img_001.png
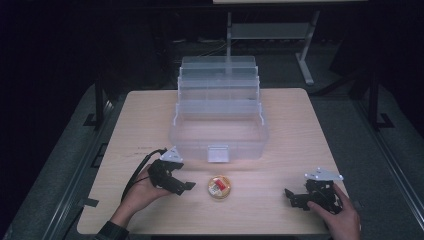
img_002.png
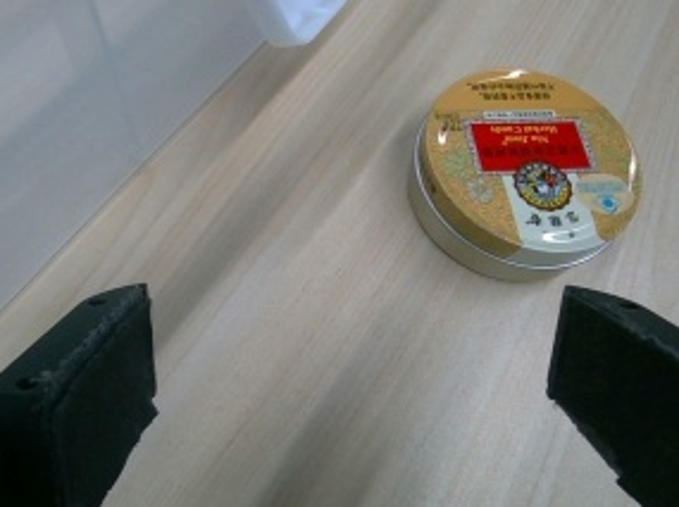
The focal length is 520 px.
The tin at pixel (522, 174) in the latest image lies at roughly sixteen centimetres from the camera.
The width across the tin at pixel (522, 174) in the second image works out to seven centimetres.
